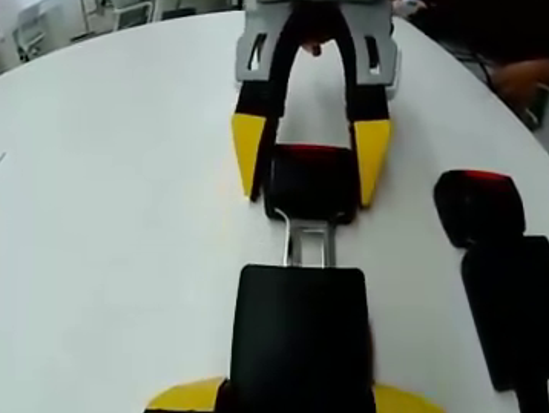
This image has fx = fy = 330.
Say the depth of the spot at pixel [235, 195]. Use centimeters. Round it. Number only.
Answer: 20
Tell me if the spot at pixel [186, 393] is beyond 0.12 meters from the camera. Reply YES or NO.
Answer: NO
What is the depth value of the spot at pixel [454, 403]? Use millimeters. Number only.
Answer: 106
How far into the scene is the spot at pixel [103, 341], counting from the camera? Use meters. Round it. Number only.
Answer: 0.13
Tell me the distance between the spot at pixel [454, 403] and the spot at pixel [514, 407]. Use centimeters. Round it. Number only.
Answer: 3
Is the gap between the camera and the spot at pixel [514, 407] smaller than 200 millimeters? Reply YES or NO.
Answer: YES
